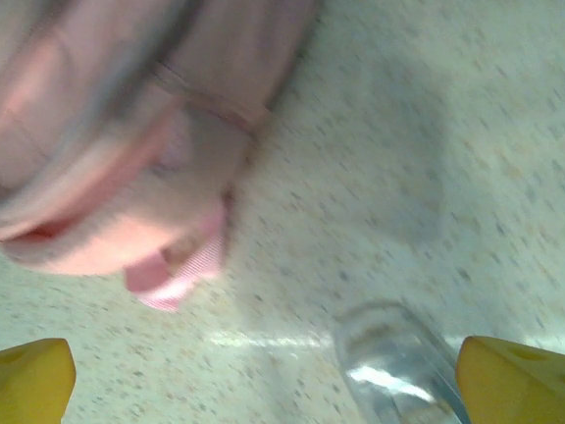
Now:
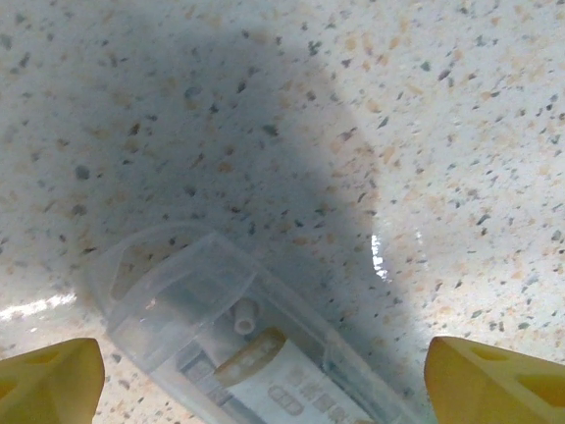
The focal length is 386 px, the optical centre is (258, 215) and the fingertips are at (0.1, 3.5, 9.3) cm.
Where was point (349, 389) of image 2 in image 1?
out of view
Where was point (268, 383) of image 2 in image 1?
out of view
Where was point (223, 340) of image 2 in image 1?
[409, 399]
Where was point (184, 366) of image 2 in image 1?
[378, 407]
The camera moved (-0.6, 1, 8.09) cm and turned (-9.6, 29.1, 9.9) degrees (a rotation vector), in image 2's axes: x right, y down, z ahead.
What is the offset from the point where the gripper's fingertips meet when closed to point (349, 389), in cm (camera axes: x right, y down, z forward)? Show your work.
Same point in image 1: out of view, so can't triangulate
Estimated depth ≈ 10.8 cm
Right of the camera = (x − centre x) × depth / focal length = (349 − 258) × 10.8 / 386 = 2.5 cm
Down from the camera = (y − centre y) × depth / focal length = (389 − 215) × 10.8 / 386 = 4.9 cm
From the fingertips = (right, down, depth) − fingertips = (2.5, 4.9, 10.8) − (0.1, 3.5, 9.3) = (2.4, 1.4, 1.5) cm
Between the fingers? no
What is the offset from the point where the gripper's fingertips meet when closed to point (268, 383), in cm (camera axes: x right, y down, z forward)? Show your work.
Same point in image 1: out of view, so can't triangulate
Estimated depth ≈ 10.2 cm
Right of the camera = (x − centre x) × depth / focal length = (268 − 258) × 10.2 / 386 = 0.3 cm
Down from the camera = (y − centre y) × depth / focal length = (383 − 215) × 10.2 / 386 = 4.4 cm
From the fingertips = (right, down, depth) − fingertips = (0.3, 4.4, 10.2) − (0.1, 3.5, 9.3) = (0.2, 0.9, 0.9) cm
Between the fingers? maybe
